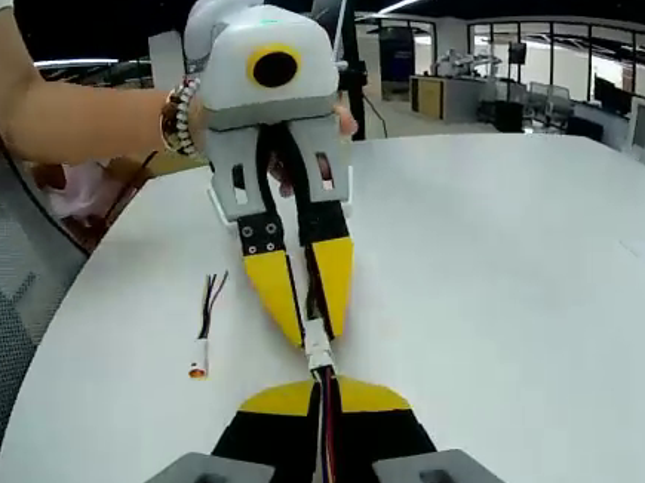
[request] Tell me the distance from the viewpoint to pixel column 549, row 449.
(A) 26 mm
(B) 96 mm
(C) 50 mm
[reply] B
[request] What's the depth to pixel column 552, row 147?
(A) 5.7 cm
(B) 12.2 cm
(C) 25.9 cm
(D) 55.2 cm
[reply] D
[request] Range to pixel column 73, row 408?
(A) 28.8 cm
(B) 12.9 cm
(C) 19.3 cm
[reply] B
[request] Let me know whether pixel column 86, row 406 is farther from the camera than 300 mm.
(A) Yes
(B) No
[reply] B
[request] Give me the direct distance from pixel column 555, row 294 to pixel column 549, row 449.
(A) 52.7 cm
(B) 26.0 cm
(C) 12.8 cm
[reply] C
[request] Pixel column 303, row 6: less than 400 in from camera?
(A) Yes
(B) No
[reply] A
